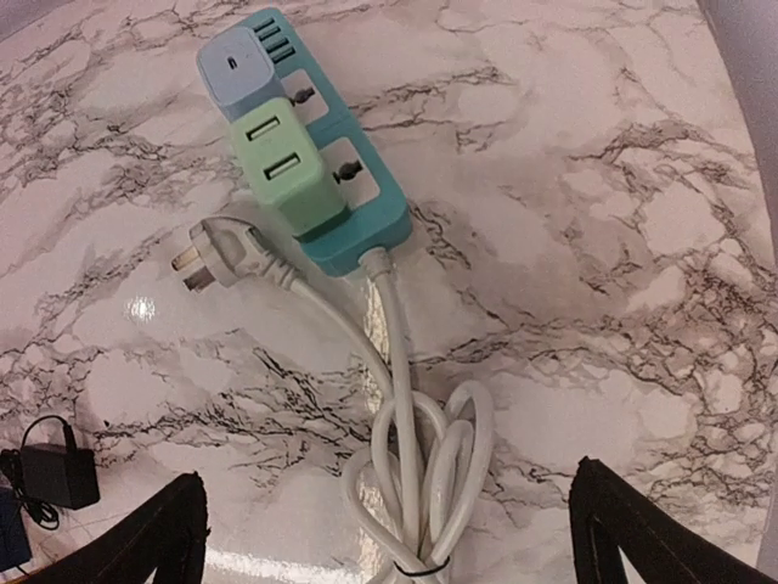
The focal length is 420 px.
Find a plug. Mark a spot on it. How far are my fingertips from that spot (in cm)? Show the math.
Where the fingertips would meet: pixel (383, 501), depth ≈ 9.4 cm
Plug: pixel (289, 179), depth ≈ 13.2 cm
Forward = object depth − fingertip depth = 13.2 − 9.4 = 3.8 cm
Right of the fingertips ≈ -3.0 cm
Down from the fingertips ≈ -8.8 cm
Straight-line distance = √(forward² + right² + down²) = √(3.8² + (-3.0)² + (-8.8)²) = 10.0 cm
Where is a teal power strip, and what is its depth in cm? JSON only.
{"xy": [379, 222], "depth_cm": 17.2}
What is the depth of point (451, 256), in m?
0.197
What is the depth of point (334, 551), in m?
0.180
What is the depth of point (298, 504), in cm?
18.6
